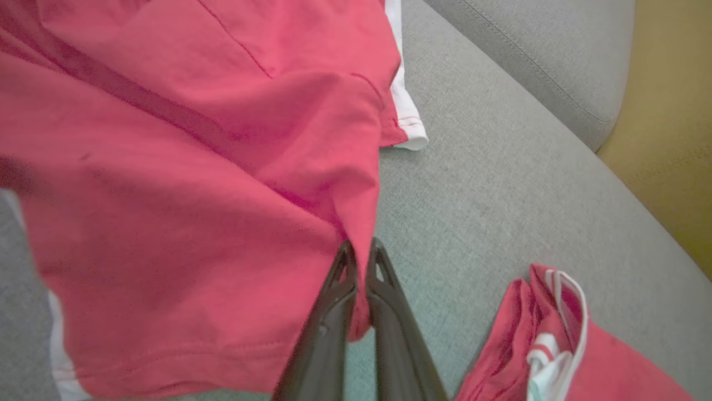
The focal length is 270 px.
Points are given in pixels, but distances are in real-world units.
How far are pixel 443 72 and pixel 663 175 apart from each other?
378 millimetres

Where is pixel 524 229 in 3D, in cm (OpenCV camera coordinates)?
(12.0, 0.4, 19.5)

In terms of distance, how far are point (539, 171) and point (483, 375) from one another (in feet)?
0.57

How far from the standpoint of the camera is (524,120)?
0.26m

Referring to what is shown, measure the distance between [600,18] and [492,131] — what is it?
20.00 inches

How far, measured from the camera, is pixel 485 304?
164 millimetres

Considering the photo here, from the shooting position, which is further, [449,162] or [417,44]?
[417,44]

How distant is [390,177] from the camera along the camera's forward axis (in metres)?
0.18

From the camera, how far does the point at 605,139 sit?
0.40 meters

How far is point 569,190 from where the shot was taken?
0.764ft

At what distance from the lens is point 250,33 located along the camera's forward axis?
5.72 inches

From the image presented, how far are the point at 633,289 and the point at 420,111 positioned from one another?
0.22 meters

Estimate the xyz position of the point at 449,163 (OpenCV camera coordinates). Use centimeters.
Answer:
(6.7, -4.3, 19.7)

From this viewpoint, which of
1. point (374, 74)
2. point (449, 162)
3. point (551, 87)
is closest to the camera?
point (374, 74)

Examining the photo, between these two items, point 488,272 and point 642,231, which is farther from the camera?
point 642,231

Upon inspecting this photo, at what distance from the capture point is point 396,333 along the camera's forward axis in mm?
66

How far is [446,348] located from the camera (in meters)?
0.15
